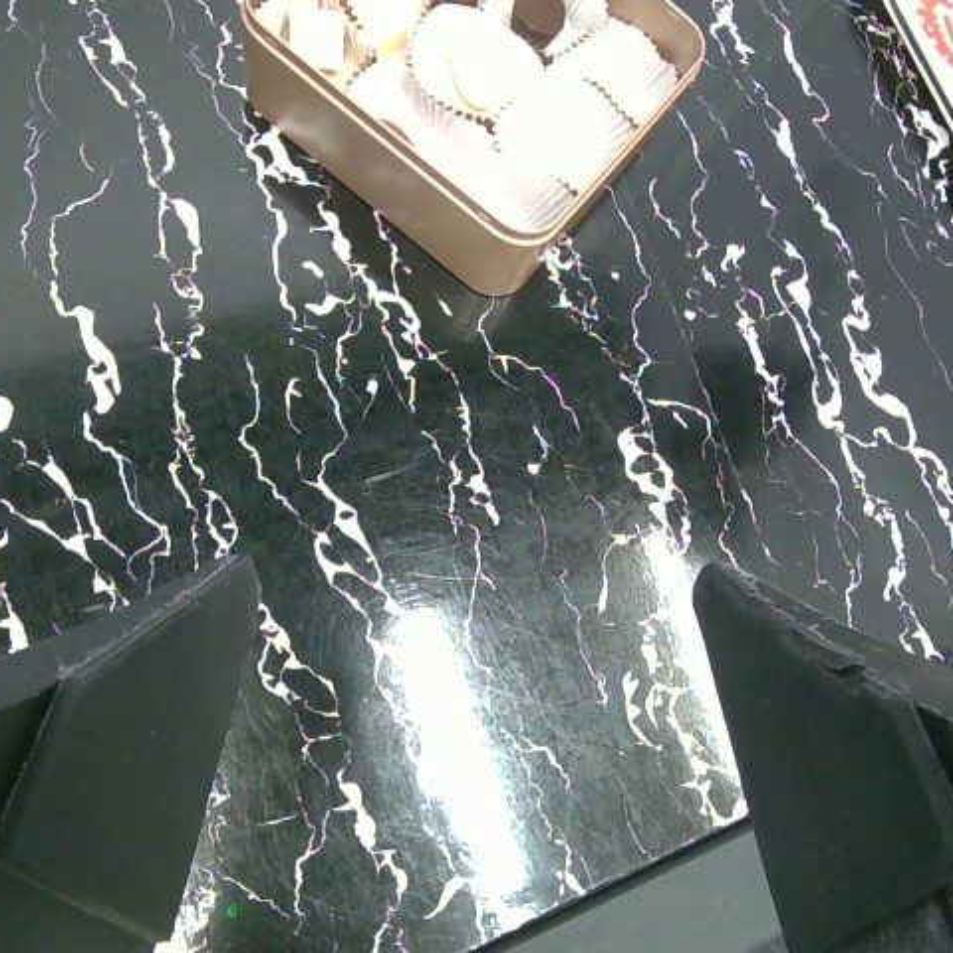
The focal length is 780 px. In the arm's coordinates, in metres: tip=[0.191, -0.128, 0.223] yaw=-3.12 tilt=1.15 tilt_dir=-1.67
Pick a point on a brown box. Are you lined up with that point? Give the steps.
Brown box: pixel (495, 257)
Going straight down, the gripper lands at: (360, 649)
Gap right in the image ≈ 0.051 m
Gap up in the image ≈ 0.185 m
Image right, in the arm's axes = (cos(yaw), sin(yaw)) = (cos(-3.12), sin(-3.12)) = (-1.000, -0.022)
Image up, in the arm's axes = (-sin(yaw), cos(yaw)) = (0.022, -1.000)
Move = gap right · image right + gap up · image up = 0.051 · (-1.000, -0.022) + 0.185 · (0.022, -1.000) = (-0.047, -0.186) m
Goal = tip + move = (0.191, -0.128) + (-0.047, -0.186) = (0.144, -0.314) m
Length of the move = √((-0.047)² + (-0.186)²) = 0.192 m
Lined up (within 0.02 m)? 0.192 ≥ 0.02, so no
